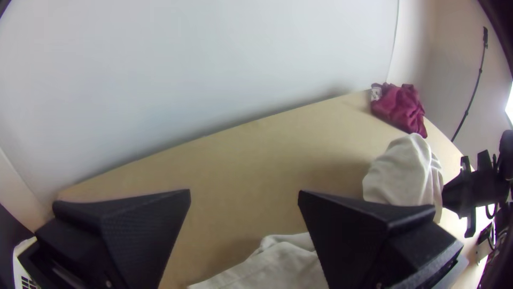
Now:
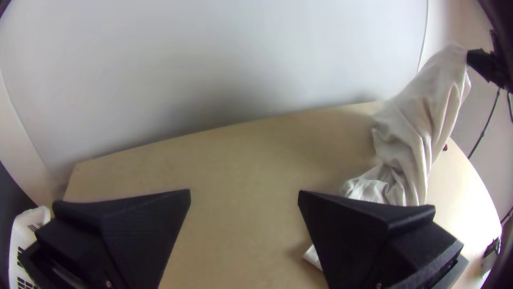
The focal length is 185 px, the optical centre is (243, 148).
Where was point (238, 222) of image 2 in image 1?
[200, 239]
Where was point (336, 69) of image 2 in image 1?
[300, 66]
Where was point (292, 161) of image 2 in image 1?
[251, 173]
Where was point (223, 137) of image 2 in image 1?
[185, 154]
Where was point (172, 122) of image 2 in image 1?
[140, 141]
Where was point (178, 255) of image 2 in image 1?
hidden
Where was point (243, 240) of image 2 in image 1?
[206, 255]
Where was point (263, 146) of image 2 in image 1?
[223, 159]
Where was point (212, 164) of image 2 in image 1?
[175, 183]
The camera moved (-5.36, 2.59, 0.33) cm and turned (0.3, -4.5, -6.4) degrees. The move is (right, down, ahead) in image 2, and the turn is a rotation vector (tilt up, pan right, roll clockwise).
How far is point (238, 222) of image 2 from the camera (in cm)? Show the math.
In image 1: (200, 239)
Lens distortion: too large to triangulate
Estimated depth ≈ 25.4 cm
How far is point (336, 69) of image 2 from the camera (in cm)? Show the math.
In image 1: (300, 66)
Lens distortion: too large to triangulate
Estimated depth ≈ 51.5 cm
